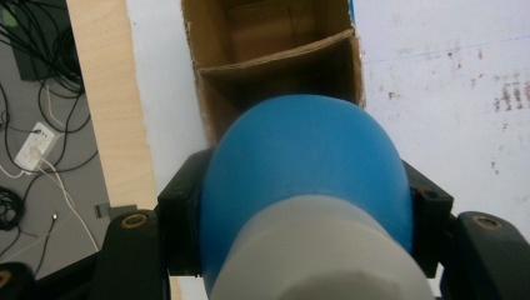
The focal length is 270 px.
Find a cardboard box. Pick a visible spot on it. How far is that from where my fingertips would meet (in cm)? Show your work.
Where the fingertips would meet: pixel (288, 168), depth ≈ 11.4 cm
Cardboard box: pixel (296, 51), depth ≈ 16.1 cm
Forward = object depth − fingertip depth = 16.1 − 11.4 = 4.7 cm
Right of the fingertips ≈ 0.9 cm
Down from the fingertips ≈ -6.6 cm
Distance = √(forward² + right² + down²) = √(4.7² + 0.9² + (-6.6)²) = 8.2 cm
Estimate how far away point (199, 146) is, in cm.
34.7
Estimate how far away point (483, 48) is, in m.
0.295
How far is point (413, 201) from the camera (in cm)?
8.0
